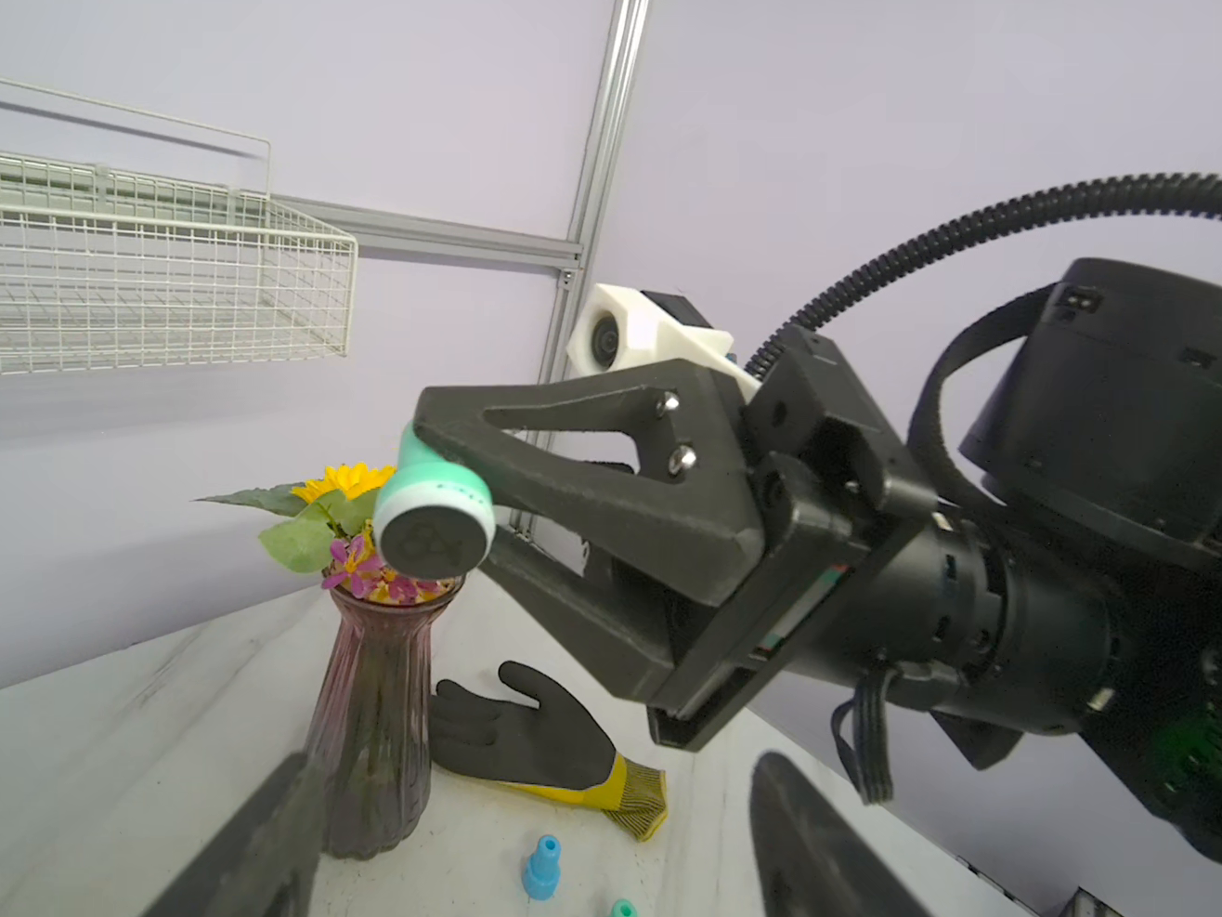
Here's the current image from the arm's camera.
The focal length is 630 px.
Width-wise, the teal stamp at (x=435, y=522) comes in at 26 mm.
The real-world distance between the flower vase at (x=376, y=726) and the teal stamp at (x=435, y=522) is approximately 362 mm.
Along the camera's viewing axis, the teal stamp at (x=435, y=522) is 132 mm out.
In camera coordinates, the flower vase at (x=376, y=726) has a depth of 435 mm.
